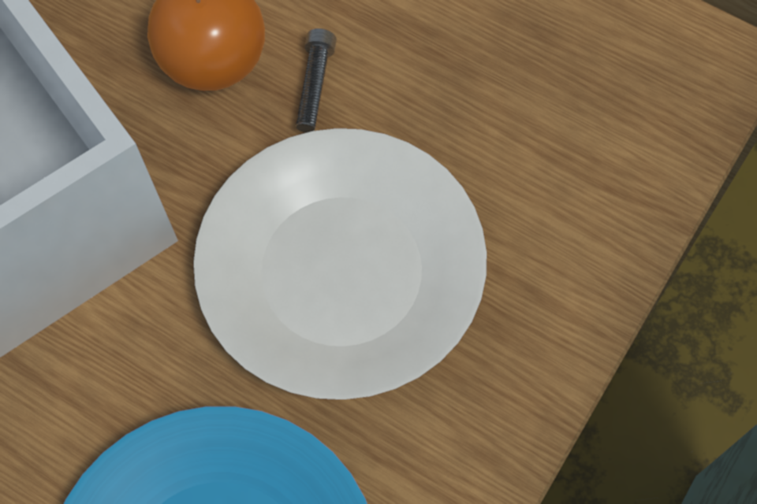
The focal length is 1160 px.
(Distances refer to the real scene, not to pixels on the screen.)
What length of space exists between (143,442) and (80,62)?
0.828 feet

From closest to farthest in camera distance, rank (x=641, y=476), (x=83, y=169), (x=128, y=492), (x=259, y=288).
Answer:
(x=83, y=169) < (x=128, y=492) < (x=259, y=288) < (x=641, y=476)

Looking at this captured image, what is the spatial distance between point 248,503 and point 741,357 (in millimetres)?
1132

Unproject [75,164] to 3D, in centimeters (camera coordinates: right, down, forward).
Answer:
(-14.6, -4.2, 55.9)

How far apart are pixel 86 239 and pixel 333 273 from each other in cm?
14.0

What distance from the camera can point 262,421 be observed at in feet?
2.01

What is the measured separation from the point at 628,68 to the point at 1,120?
383 millimetres

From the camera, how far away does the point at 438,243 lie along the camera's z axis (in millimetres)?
661

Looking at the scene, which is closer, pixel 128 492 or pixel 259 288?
pixel 128 492

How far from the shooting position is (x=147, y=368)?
0.64 metres

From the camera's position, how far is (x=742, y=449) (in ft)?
4.17

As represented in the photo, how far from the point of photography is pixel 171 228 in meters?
0.66

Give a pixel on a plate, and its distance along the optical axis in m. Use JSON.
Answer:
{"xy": [340, 264], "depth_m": 0.663}

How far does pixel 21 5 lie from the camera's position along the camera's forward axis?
1.951 ft

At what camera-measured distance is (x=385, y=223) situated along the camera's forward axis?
67.2 centimetres

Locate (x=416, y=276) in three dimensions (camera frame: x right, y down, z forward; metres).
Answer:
(0.022, 0.014, 0.659)

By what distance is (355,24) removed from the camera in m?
0.73

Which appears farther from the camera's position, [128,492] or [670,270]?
[670,270]
